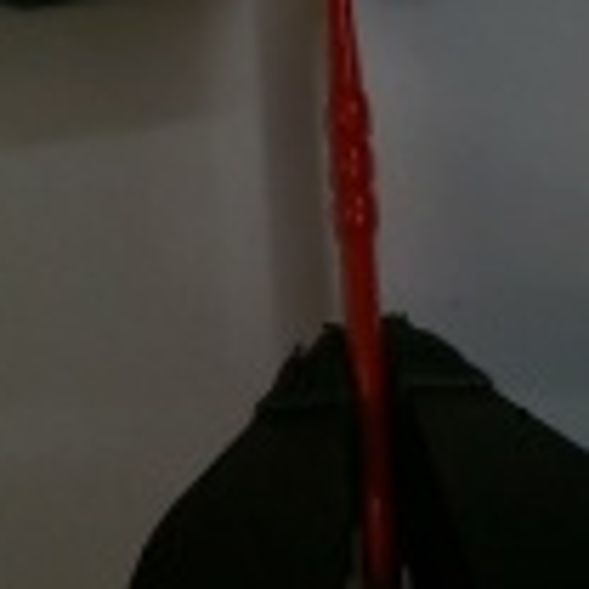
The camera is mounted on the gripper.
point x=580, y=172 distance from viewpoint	15.6 centimetres.
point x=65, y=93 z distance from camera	16.3 centimetres.
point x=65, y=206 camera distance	16.4 centimetres.
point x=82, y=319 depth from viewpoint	16.5 centimetres.
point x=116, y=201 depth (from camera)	16.3 centimetres.
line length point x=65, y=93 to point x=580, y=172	9.4 centimetres.
